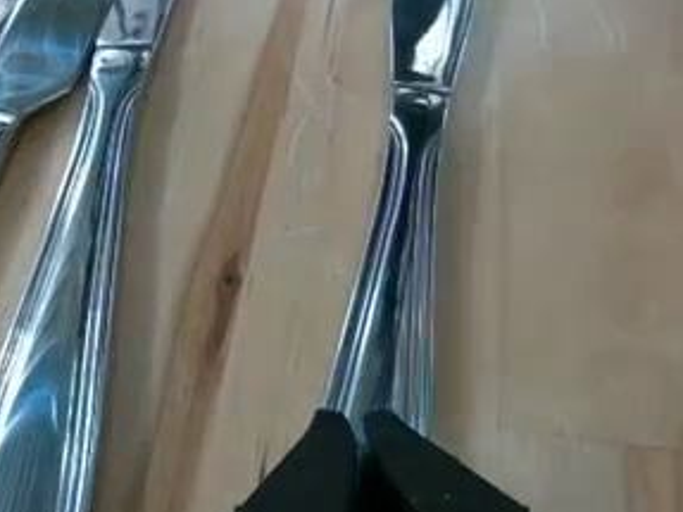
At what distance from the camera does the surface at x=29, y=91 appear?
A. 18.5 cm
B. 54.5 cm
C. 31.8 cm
A

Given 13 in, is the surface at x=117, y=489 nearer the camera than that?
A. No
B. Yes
B

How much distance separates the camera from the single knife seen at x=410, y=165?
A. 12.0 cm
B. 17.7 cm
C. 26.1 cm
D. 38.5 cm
B

